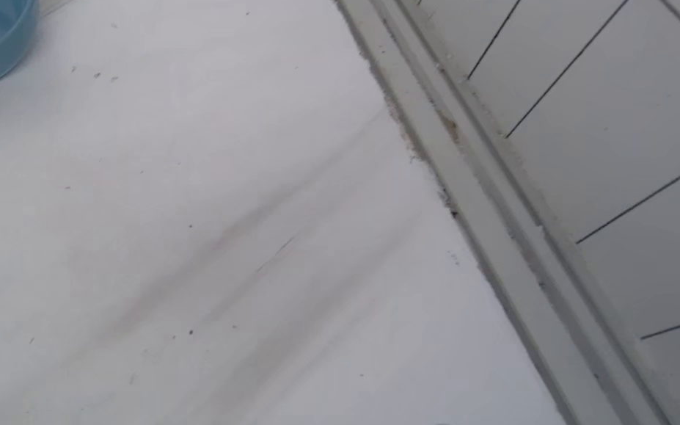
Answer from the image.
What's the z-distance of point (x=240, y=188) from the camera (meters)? 0.299 meters
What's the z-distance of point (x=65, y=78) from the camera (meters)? 0.304 meters
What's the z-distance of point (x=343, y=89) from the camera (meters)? 0.353 meters
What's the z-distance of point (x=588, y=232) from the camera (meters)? 0.372 meters
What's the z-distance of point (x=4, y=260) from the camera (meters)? 0.242 meters
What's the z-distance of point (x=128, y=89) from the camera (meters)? 0.312 meters
